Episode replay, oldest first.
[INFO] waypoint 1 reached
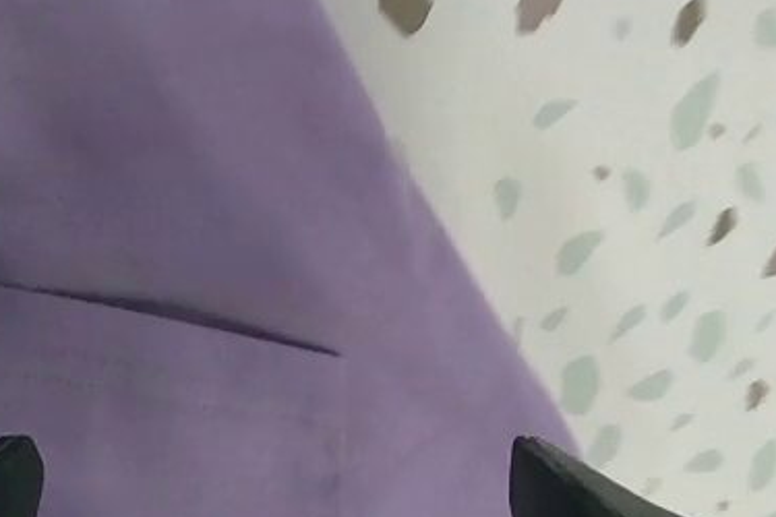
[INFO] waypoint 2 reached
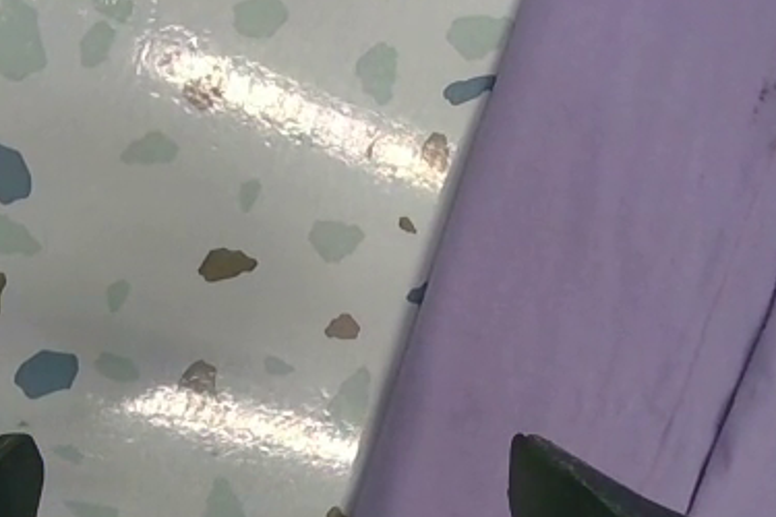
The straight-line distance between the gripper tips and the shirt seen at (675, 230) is 17.0 cm.
